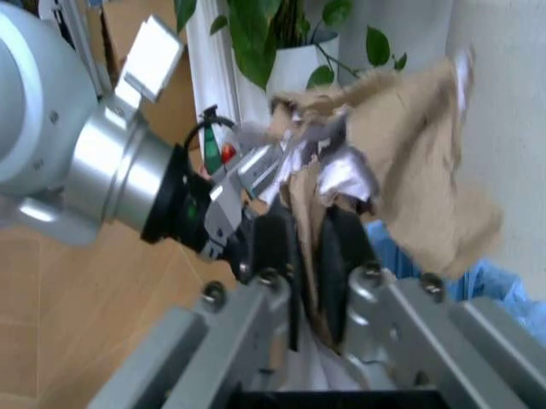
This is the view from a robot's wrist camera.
Input: How far does the camera sit from the brownish paper scrap seen at column 409, row 169 in inches?
Output: 5.2
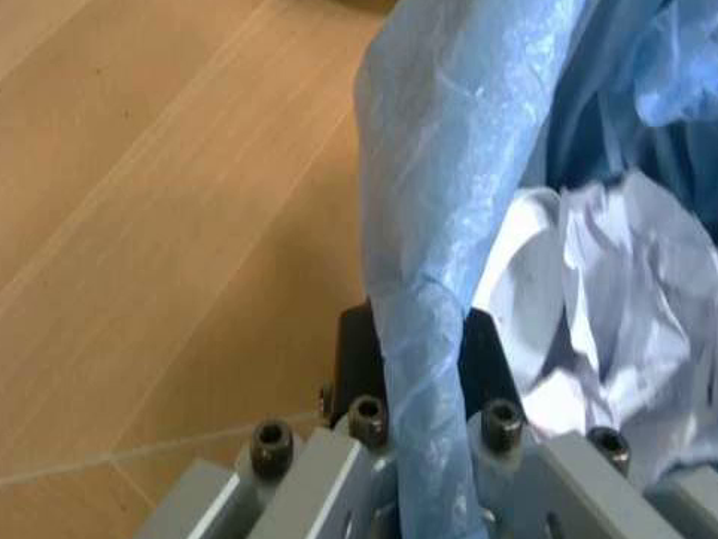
Input: How far does the camera sit from the surface at column 321, row 130 in inches?
Output: 19.5
